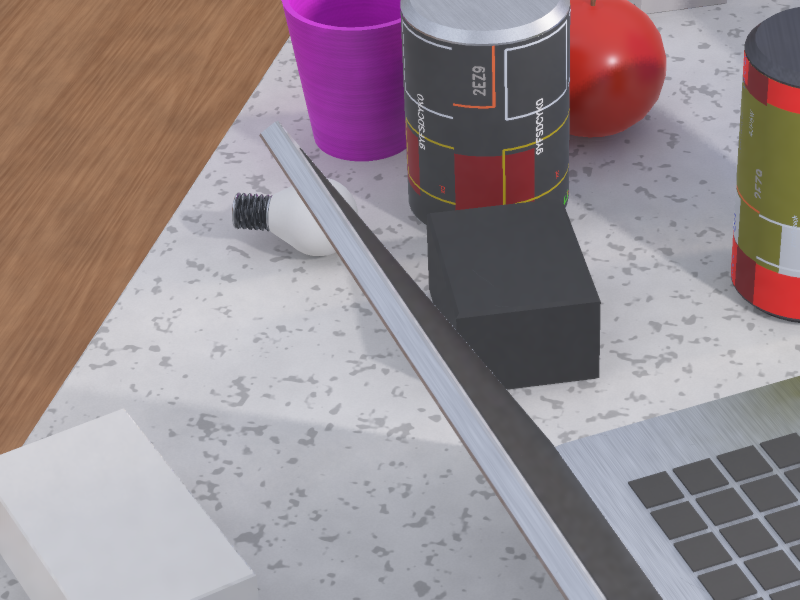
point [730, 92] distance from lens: 1113 mm
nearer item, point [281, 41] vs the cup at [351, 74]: The cup at [351, 74]
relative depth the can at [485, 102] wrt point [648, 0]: -209 mm
